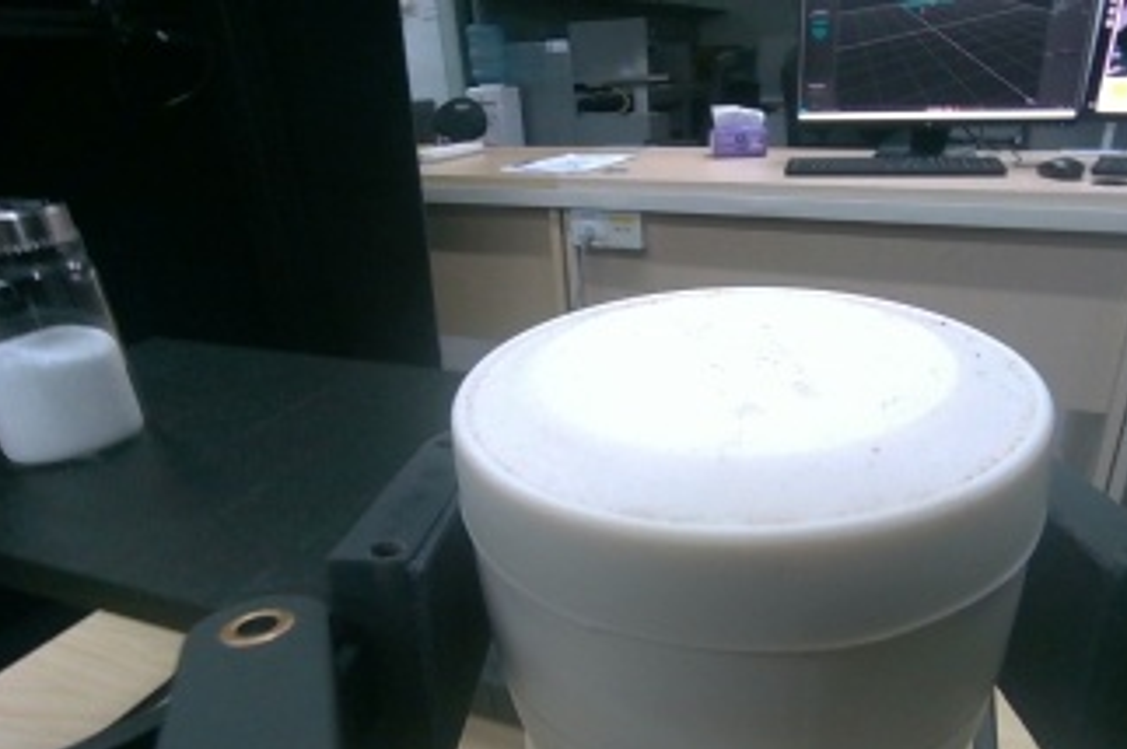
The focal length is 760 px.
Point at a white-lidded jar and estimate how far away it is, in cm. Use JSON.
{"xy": [754, 456], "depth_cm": 6.1}
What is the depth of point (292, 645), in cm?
6.3
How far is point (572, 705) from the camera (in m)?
0.065
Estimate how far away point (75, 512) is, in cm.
28.0
